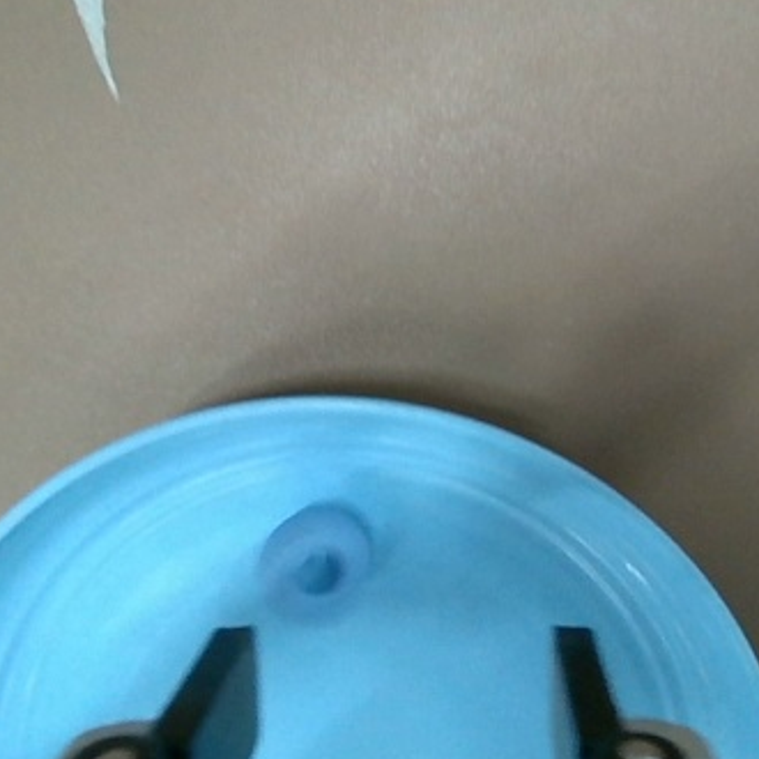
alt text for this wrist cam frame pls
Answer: A gripper's two dark fingers over a blue plate holding a small blue ring, on a brown surface.
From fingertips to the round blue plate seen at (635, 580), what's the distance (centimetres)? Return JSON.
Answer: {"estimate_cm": 5.6}
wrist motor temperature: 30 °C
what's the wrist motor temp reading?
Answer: The wrist motor is reading 30 °C.
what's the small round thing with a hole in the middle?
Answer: It looks like a small blue ring, a bit like a toy donut.
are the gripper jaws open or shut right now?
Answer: Open
